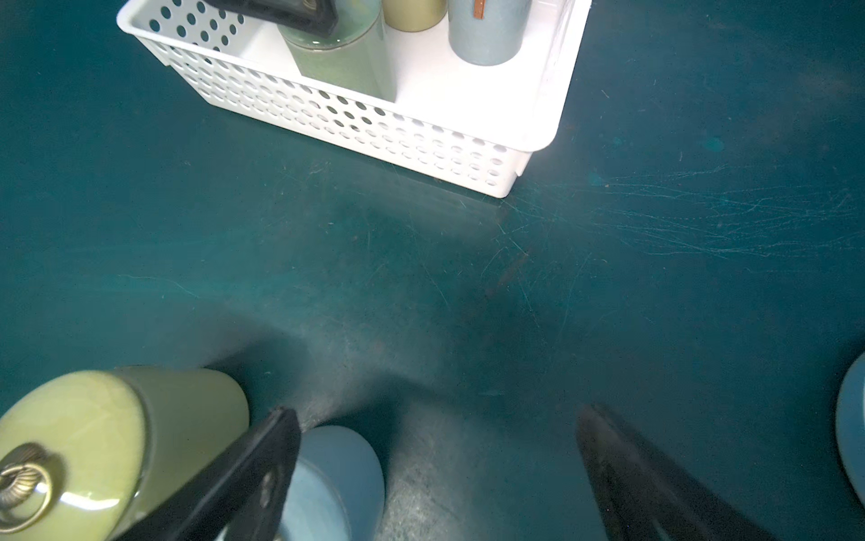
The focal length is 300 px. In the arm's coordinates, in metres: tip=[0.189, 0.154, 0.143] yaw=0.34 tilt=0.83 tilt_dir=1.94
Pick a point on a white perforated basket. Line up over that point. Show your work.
White perforated basket: at (454, 134)
Going straight down, the gripper lands at: (438, 406)
Offset right in the picture ≈ 0.011 m
Offset up in the picture ≈ 0.167 m
Picture right, in the arm's axes = (cos(yaw), sin(yaw)) = (cos(0.34), sin(0.34)) = (0.943, 0.333)
Picture up, in the arm's axes = (-sin(yaw), cos(yaw)) = (-0.333, 0.943)
Move = offset right * picture right + offset up * picture up = 0.011 * (0.943, 0.333) + 0.167 * (-0.333, 0.943) = (-0.045, 0.161) m
Target = tip + move = (0.189, 0.154) + (-0.045, 0.161) = (0.144, 0.315) m
Length of the move = sqrt((-0.045)^2 + 0.161^2) = 0.167 m
Already lined up (within 0.02 m)? 0.167 >= 0.02, so no
